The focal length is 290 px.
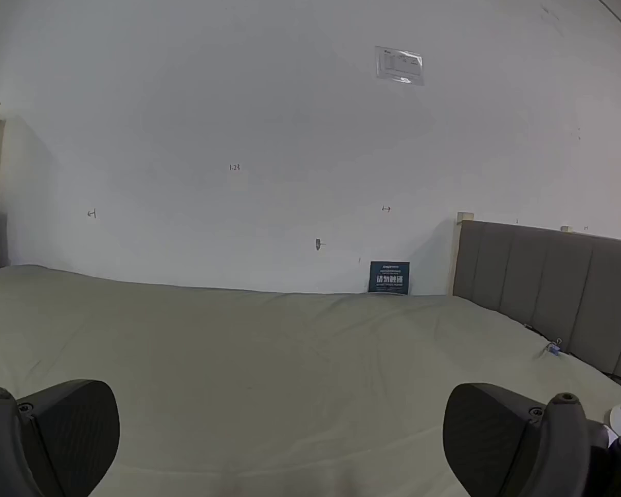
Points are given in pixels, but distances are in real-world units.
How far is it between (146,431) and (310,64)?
4.104 feet

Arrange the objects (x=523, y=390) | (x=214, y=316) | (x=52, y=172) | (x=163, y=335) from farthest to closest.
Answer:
(x=52, y=172) → (x=214, y=316) → (x=163, y=335) → (x=523, y=390)

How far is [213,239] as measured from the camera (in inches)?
42.70

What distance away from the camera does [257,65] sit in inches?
39.44

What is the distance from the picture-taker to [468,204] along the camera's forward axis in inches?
46.84

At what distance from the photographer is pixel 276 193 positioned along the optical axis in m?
1.09

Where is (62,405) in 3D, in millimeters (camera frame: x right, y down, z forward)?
(-63, 42, 50)

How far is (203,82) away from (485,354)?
4.231 ft

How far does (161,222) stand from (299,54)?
0.88 meters

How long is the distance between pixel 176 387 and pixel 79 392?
0.45 metres

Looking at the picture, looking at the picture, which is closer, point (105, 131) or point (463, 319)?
point (463, 319)

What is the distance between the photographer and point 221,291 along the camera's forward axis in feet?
3.31

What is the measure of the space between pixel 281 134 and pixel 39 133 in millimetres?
1180

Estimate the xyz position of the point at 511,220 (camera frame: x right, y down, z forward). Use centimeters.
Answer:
(99.7, -13.0, 123.3)

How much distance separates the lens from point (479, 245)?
0.96m

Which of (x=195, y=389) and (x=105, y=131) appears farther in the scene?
(x=105, y=131)

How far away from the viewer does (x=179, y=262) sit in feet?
3.54

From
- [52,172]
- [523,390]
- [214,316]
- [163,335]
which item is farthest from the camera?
[52,172]

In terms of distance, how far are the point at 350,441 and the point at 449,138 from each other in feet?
4.00

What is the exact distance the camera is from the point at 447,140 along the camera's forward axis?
113.9cm

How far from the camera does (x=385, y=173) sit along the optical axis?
1.13 meters

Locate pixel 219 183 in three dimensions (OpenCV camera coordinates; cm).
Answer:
(-34.4, -24.6, 105.8)
